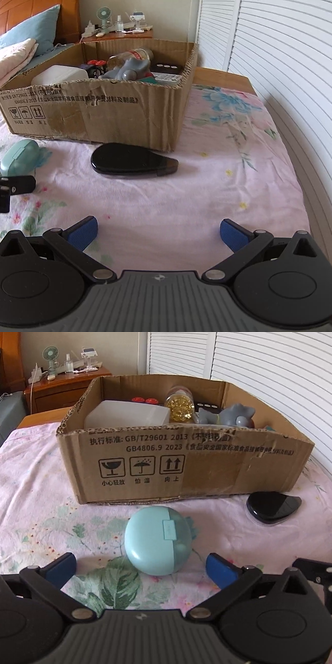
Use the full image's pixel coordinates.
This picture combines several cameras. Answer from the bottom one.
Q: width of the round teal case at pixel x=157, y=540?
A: ~2.0 inches
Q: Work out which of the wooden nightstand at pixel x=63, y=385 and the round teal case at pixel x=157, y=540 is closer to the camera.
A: The round teal case
